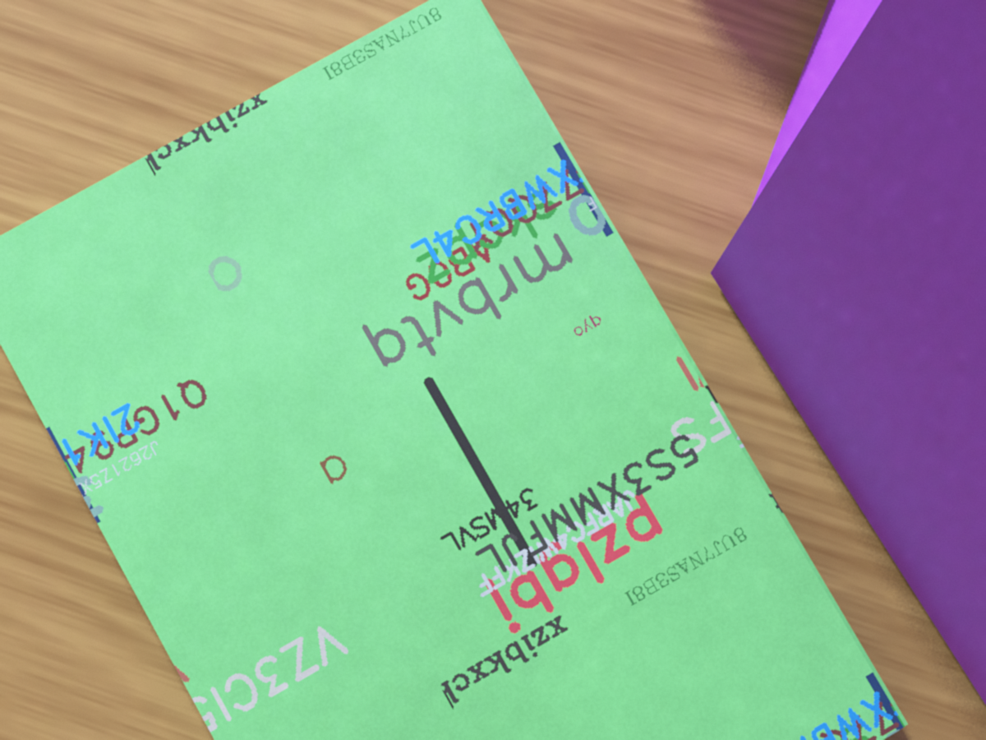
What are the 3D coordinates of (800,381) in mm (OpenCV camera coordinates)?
(68, 3, 412)

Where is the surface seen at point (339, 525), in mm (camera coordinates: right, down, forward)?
(-34, 35, 419)

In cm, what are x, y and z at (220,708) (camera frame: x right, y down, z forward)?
(-6.0, 7.5, 41.3)

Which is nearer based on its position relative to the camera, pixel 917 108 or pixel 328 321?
pixel 917 108

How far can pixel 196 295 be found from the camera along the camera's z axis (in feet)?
1.397

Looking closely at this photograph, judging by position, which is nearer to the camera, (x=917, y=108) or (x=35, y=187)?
(x=917, y=108)

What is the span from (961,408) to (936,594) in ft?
0.341

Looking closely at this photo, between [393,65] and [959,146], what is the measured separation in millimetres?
208

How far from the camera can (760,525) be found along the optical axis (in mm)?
419

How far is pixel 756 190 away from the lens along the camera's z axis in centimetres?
44.1

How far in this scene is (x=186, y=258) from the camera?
0.427 metres

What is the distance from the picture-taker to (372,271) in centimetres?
42.7

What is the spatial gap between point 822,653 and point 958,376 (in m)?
0.127

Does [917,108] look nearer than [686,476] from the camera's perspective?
Yes

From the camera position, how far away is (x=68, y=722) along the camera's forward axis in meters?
0.424

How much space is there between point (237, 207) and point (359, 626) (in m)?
0.100

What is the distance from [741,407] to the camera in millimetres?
434

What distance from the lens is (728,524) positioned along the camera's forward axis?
0.419 meters

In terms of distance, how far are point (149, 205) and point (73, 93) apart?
0.125 ft

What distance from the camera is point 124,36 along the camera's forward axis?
44.6 cm

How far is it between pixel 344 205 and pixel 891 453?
138mm
